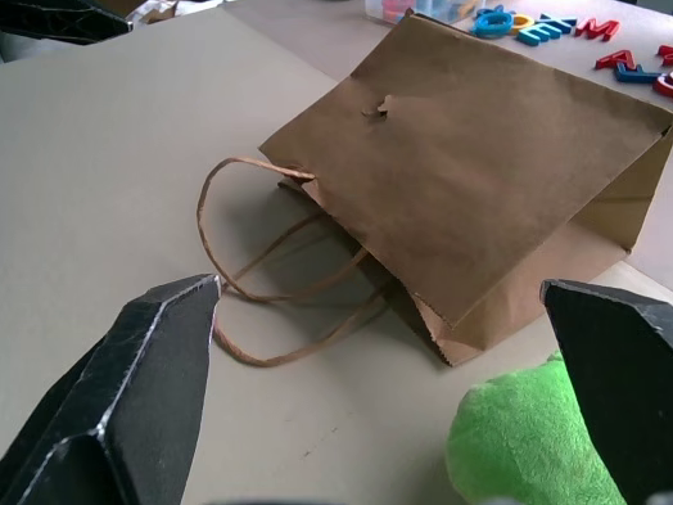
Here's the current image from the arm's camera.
**Question:** What's the depth to the point at (325, 75)? Use cm.
**Answer:** About 50 cm

**Question:** Estimate the distance from the camera to the point at (209, 287). Use cm.
**Answer:** About 10 cm

**Question:** How far is the point at (480, 93) away from the point at (421, 368)? Use cm.
**Answer:** About 16 cm

**Question:** For this image, determine the depth of the point at (480, 93). Use cm.
**Answer:** About 29 cm

